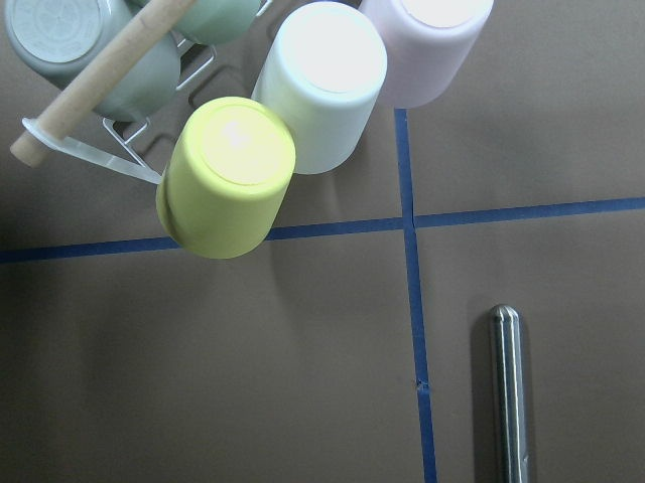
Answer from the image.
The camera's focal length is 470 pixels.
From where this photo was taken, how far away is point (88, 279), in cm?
38.2 cm.
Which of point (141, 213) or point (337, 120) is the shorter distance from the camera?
Point (337, 120).
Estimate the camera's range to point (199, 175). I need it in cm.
22.2 cm.
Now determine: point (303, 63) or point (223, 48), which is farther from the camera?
Point (223, 48).
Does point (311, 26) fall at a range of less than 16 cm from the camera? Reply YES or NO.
NO.
